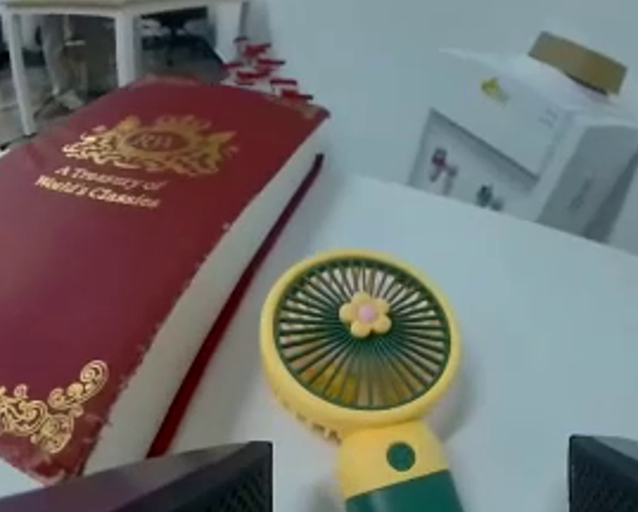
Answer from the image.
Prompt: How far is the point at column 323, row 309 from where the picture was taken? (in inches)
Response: I'd say 5.9 in.

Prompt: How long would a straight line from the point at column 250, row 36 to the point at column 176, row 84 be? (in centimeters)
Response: Roughly 238.5 cm in a straight line.

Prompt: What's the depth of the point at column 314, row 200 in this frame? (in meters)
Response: Its depth is about 0.276 m.

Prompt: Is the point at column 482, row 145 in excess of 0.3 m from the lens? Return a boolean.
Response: True

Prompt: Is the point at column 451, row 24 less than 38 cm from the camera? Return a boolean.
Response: False

